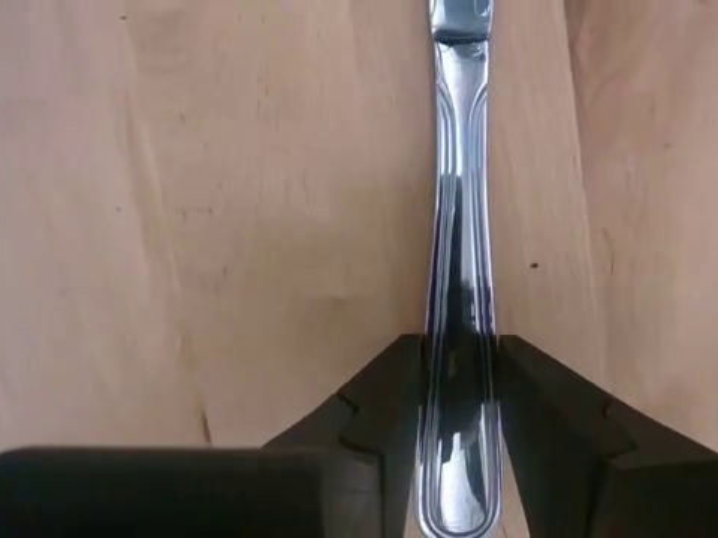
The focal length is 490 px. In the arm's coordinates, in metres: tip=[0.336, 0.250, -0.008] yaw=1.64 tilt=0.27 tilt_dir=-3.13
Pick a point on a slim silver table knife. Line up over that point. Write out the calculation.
Slim silver table knife: pixel (459, 426)
Where the gripper would land: (468, 354)
Error right in the image ≈ -0.002 m
Error up in the image ≈ -0.017 m
Image right, in the arm's axes = (cos(yaw), sin(yaw)) = (cos(1.64), sin(1.64)) = (-0.069, 0.998)
Image up, in the arm's axes = (-sin(yaw), cos(yaw)) = (-0.998, -0.069)
Move = error right * image right + error up * image up = -0.002 * (-0.069, 0.998) + (-0.017) * (-0.998, -0.069) = (0.017, -0.001) m
Goal = tip + move = (0.336, 0.250) + (0.017, -0.001) = (0.353, 0.249) m
Distance to move = sqrt(0.017^2 + (-0.001)^2) = 0.017 m
Lined up before the move (within 0.02 m)? 0.017 < 0.02, so yes
